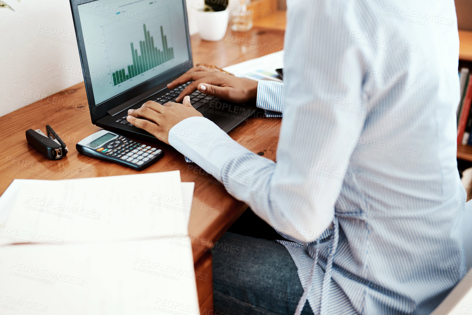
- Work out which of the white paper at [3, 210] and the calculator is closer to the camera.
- the white paper
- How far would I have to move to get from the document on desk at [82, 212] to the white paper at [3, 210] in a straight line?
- 4.3 inches
